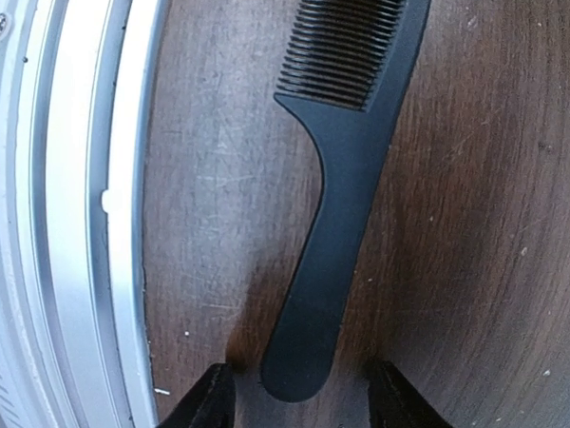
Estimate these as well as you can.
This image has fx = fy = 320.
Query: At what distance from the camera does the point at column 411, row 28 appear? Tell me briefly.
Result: About 7.3 centimeters.
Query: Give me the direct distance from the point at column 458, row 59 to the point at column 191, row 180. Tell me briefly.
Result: Straight line: 8.2 centimeters.
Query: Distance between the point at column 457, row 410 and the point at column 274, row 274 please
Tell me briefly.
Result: About 8.9 centimeters apart.
